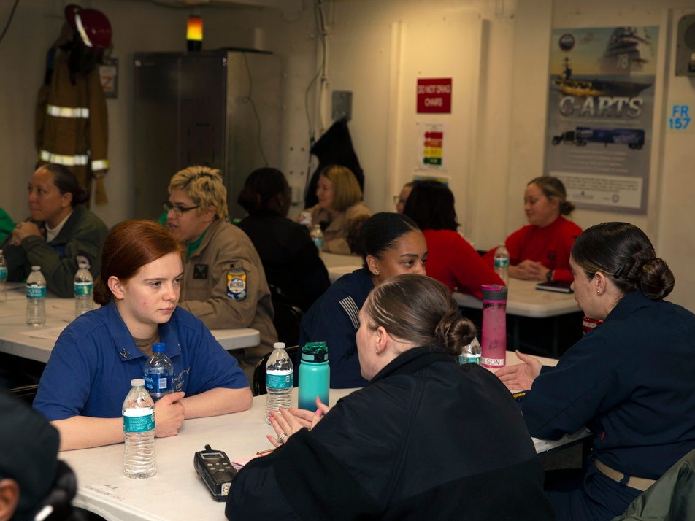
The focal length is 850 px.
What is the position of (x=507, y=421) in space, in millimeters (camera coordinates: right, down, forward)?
(325, 328, 1731)

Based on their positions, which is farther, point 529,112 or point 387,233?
point 529,112

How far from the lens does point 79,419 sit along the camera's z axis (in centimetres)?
217

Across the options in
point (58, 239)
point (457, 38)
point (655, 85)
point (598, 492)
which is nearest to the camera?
point (598, 492)

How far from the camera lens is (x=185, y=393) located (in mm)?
2585

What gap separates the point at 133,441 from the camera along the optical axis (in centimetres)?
204

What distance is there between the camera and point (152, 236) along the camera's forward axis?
241cm

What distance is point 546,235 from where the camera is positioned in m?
5.41

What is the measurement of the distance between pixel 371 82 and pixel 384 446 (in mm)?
5930

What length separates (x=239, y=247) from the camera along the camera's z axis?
3804 mm

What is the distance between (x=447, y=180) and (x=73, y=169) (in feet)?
9.66

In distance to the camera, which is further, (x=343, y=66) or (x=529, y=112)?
(x=343, y=66)

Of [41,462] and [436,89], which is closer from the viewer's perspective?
[41,462]

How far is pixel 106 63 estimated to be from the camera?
23.7 feet

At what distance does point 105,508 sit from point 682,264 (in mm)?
4659

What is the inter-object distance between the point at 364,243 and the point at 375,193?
4.12m

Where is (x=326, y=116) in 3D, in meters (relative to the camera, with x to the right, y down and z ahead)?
(-0.19, -1.29, 7.58)

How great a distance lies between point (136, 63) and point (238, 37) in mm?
981

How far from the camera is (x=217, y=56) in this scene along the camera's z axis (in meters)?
6.94

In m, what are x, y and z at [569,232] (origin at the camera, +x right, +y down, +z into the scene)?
(1.38, -0.18, 5.29)

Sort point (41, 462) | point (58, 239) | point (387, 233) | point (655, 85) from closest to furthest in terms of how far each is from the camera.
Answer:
point (41, 462), point (387, 233), point (58, 239), point (655, 85)

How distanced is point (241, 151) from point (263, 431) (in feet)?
16.4

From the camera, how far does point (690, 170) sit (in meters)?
5.49
